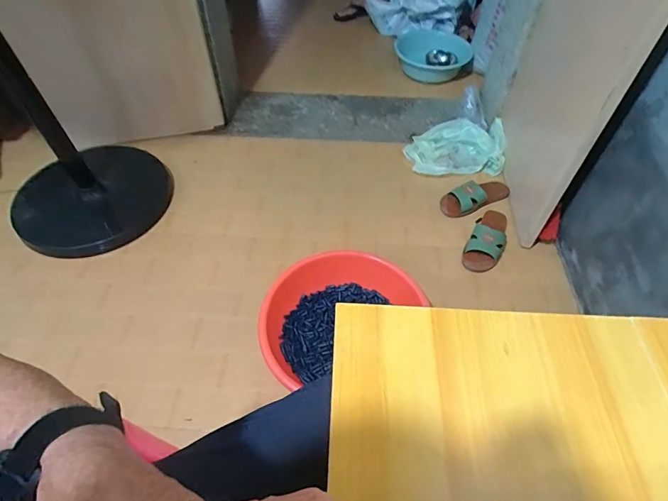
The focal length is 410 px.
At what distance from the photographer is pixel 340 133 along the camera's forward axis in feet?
4.67

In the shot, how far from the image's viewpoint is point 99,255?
104.6 cm

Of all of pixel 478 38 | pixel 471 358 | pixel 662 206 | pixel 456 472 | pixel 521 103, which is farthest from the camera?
pixel 478 38

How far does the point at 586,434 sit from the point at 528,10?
1.21 meters

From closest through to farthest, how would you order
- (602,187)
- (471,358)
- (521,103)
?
(471,358) < (602,187) < (521,103)

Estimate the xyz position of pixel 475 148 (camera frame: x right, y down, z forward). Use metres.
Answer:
(0.436, -0.312, 1.252)

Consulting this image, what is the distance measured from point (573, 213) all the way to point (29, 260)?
140.0 centimetres

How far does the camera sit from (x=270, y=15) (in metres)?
1.99

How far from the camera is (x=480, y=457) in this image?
1.093 ft

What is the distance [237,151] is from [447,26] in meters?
1.04

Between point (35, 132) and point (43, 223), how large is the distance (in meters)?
0.39

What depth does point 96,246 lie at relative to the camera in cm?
104.1

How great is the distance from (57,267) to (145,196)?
278 millimetres

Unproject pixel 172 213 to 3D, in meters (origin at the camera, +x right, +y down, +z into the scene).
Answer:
(-0.448, -0.103, 1.130)

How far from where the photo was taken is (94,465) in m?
0.22

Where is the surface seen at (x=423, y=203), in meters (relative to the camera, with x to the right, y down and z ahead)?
(0.265, -0.140, 1.210)

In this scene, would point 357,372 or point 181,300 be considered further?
point 181,300

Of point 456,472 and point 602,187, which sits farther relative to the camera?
point 602,187

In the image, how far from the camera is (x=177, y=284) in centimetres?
101.1

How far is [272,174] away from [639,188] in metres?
0.94

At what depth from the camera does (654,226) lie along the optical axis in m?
0.78

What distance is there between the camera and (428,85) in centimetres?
160.4

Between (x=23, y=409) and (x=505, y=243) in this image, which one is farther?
(x=505, y=243)
